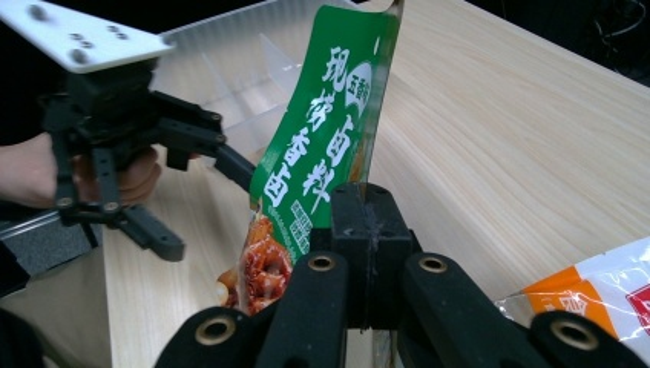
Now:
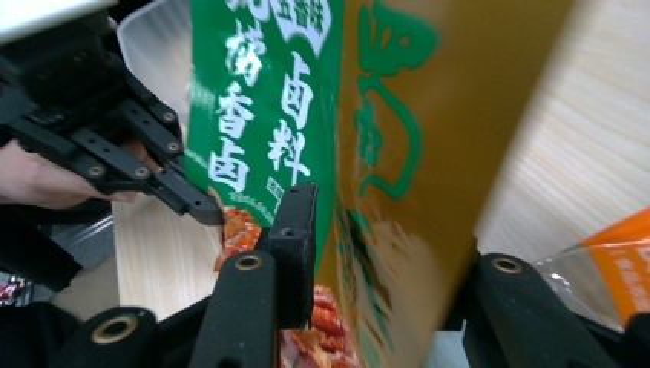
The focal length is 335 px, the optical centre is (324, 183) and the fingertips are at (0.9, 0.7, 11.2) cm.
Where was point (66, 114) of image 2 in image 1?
[110, 130]
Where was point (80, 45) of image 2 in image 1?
[139, 75]
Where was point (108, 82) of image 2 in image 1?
[145, 109]
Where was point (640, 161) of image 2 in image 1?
[561, 231]
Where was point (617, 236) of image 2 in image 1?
[546, 288]
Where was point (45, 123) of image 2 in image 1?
[91, 135]
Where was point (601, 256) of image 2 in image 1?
[536, 301]
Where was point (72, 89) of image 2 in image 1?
[119, 109]
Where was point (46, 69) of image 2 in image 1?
[111, 93]
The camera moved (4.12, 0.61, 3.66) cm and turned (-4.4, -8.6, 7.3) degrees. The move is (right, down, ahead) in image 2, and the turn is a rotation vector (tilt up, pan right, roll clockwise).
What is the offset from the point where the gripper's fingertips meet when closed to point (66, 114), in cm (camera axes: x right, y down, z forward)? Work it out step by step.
Match in image 1: (110, 130)
Lens distortion: small
Without the rotation = (110, 130) rotated by (4.4, 8.6, -7.3) degrees = (167, 131)
Parallax in x = 167 − 66 = 101 px
Pixels from centre = 167 − 324 = -157 px
Depth = (focal length × move right − pixels from centre × move ahead) ÷ parallax = (335 × 4.12 − (-157) × 3.66) ÷ 101 = (1380.2 − (-574.62)) ÷ 101 = 1954.82 ÷ 101 = 19.4 cm
Right of the camera ≈ -15.1 cm
Down from the camera ≈ -4.1 cm
Offset = (right, down, depth) − fingertips = (-15.1, -4.1, 19.4) − (0.9, 0.7, 11.2) = (-16.0, -4.8, 8.2) cm
If I closed now, would that point be between the fingertips? no
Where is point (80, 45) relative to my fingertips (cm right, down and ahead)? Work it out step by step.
Match in image 1: (139, 75)
Lens distortion: small
Without the rotation = (139, 75) rotated by (4.4, 8.6, -7.3) degrees = (183, 75)
Parallax in x = 183 − 80 = 103 px
Pixels from centre = 183 − 324 = -141 px
Depth = (focal length × move right − pixels from centre × move ahead) ÷ parallax = (335 × 4.12 − (-141) × 3.66) ÷ 103 = (1380.2 − (-516.06)) ÷ 103 = 1896.26 ÷ 103 = 18.4 cm
Right of the camera ≈ -13.6 cm
Down from the camera ≈ -7.7 cm
Offset = (right, down, depth) − fingertips = (-13.6, -7.7, 18.4) − (0.9, 0.7, 11.2) = (-14.5, -8.4, 7.2) cm
If I closed now, would that point be between the fingertips? no
